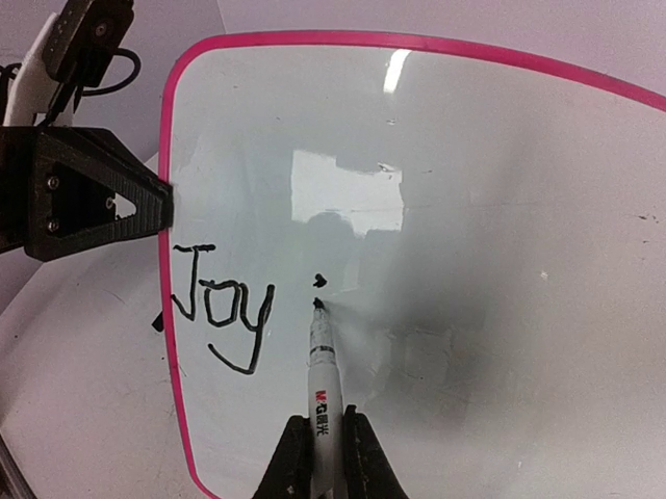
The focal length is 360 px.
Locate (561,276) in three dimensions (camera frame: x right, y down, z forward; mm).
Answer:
(89, 9, 115)

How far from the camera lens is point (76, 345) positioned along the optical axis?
1.141ft

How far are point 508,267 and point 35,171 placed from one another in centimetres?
20.7

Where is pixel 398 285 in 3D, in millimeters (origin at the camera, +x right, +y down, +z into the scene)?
(27, 13, 132)

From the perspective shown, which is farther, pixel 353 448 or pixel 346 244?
pixel 346 244

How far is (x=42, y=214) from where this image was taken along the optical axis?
5.28 inches

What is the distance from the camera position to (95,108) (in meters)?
0.50

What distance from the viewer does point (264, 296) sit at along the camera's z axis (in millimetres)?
148

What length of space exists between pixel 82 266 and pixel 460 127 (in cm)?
51.7

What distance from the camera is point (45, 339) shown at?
1.176 ft

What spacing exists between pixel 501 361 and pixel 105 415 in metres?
0.36

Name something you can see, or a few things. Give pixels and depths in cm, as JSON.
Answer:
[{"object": "marker", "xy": [321, 359], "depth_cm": 11.4}]

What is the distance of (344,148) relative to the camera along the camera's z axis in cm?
12.3

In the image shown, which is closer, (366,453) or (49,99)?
(366,453)

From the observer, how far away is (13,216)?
5.00 inches

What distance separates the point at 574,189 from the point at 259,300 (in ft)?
0.43

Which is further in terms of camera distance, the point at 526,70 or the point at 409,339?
the point at 409,339

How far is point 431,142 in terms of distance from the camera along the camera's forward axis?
0.377ft
